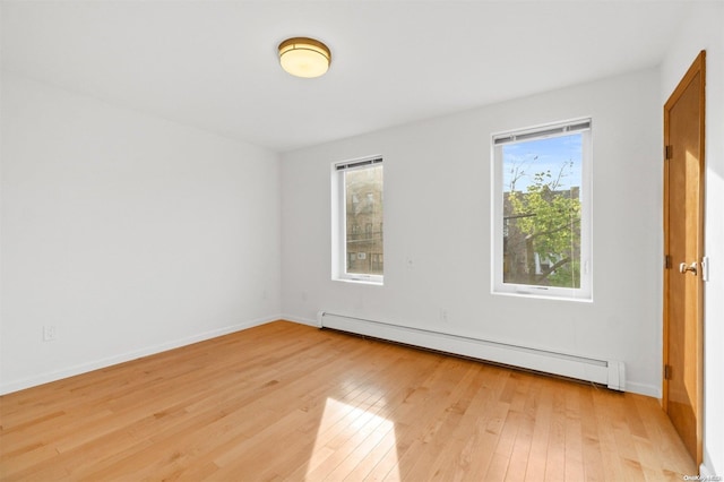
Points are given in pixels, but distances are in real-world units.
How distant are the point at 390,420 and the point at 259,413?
0.93m

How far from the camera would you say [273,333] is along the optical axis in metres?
4.18

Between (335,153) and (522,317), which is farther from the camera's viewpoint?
(335,153)

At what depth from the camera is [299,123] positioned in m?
3.68

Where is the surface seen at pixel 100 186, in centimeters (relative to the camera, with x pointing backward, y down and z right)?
(-309, -53, -252)

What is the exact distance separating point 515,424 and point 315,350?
2110 mm

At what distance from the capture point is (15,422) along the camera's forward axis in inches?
85.0

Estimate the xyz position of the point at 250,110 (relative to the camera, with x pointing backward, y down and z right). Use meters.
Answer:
(-3.30, -1.35, -1.15)

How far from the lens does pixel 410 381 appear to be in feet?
9.07

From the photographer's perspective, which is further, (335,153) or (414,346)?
(335,153)

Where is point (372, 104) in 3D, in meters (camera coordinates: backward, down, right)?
(-3.16, -1.34, 0.11)

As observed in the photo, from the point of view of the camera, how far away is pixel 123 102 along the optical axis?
311cm

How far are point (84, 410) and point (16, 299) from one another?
114cm

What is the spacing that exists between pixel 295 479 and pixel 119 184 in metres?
3.17

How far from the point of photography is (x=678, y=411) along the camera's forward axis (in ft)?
6.49

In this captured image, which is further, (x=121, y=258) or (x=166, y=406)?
(x=121, y=258)

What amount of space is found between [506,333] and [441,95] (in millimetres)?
2311

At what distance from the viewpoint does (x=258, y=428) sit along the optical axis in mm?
2096

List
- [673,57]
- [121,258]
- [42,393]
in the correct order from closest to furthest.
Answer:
[673,57], [42,393], [121,258]

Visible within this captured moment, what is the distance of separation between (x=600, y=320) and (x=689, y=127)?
1524 mm

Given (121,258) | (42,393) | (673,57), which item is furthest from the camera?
(121,258)

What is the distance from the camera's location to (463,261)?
329 cm

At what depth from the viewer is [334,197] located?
4426 mm
